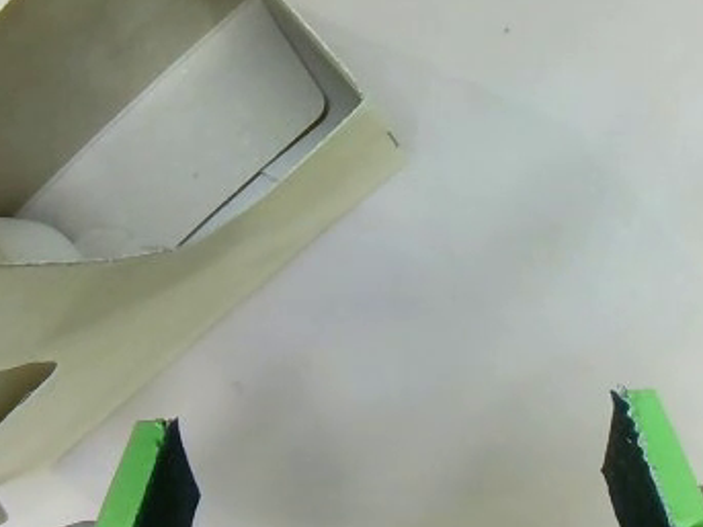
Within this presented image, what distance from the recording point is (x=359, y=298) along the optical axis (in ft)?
0.814

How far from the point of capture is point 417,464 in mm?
242

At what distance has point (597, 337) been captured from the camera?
0.232m

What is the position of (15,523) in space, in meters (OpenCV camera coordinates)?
(-0.138, 0.107, 0.271)

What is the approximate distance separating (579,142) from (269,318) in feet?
0.394

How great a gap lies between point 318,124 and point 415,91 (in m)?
0.035

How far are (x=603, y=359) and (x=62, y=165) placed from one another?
207 mm

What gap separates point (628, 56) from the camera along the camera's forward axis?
0.233 metres

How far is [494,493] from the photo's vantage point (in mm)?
237

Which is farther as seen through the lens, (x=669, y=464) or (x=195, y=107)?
(x=195, y=107)

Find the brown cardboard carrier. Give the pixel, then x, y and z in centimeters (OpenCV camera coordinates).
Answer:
(121, 179), at (-8.6, -3.1, 26.7)

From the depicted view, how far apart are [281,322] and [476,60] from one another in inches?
4.38

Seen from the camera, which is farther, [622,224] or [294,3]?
[294,3]

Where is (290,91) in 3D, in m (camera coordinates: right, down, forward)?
(-0.022, -0.060, 0.255)

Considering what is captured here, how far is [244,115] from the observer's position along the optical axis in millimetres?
258

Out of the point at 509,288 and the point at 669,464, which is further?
the point at 509,288

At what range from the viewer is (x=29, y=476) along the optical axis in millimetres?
271

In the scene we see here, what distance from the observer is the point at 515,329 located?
0.238m
